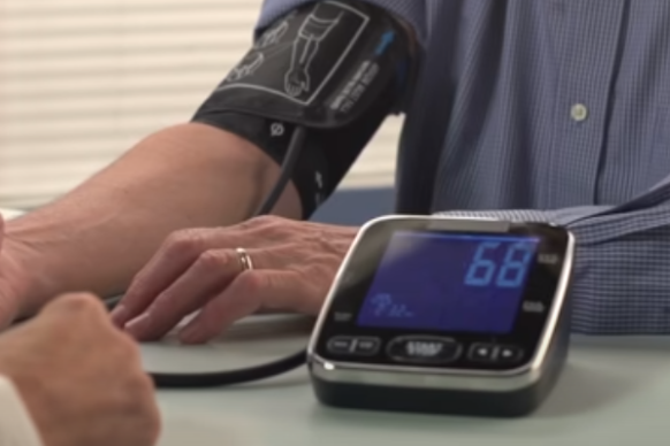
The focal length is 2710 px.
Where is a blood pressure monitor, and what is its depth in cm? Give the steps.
Position in the image: (444, 316)
Edges: (310, 348), (568, 286)
Span in pixels = sqrt((568 - 310)**2 + (348 - 286)**2) = 265 px
Actual span ~ 13.6 cm
Distance from the camera = focal length * actual span / span in pixels = 2710 * 13.6 / 265 = 139.1 cm
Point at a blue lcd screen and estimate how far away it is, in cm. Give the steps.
Position in the image: (448, 283)
Edges: (367, 294), (527, 270)
Span in pixels = sqrt((527 - 367)**2 + (294 - 270)**2) = 162 px
Actual span ~ 8.4 cm
Distance from the camera = focal length * actual span / span in pixels = 2710 * 8.4 / 162 = 140.5 cm
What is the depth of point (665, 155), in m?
1.894
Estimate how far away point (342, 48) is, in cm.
196.3
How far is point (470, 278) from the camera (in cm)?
140.8
